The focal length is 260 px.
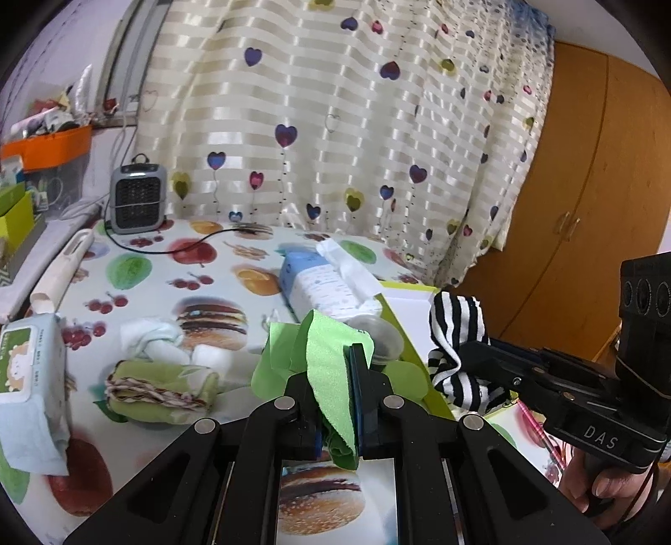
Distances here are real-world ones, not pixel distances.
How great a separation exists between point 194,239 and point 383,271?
40.0 centimetres

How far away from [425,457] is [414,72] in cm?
81.0

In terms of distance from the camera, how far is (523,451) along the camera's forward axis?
0.793ft

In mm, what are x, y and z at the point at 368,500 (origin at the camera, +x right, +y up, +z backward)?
(31, -197, -174)

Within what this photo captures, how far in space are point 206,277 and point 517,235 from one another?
1.12 m

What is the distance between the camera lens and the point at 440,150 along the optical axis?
2.476 ft

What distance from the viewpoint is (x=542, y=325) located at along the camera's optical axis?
0.77 m

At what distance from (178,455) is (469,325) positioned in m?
0.15

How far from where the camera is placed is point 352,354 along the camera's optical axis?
0.11 m

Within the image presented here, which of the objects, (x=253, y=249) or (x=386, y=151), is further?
(x=386, y=151)

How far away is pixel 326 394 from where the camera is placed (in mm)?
84

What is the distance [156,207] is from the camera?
39.1 centimetres

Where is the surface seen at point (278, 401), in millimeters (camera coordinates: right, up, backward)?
(-18, -38, -76)

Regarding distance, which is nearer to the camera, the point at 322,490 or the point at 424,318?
the point at 322,490

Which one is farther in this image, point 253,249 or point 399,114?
point 399,114

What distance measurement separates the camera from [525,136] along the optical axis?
0.70 metres

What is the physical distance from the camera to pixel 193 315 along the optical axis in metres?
0.29

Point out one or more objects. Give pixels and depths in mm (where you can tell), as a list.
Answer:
- twine-tied green roll [159,386]: 156 mm
- white cloth [155,336]: 208 mm
- bright green cloth [323,348]: 109 mm
- striped cloth [457,323]: 134 mm
- fruit-printed table [168,268]: 348 mm
- wipes pack [29,365]
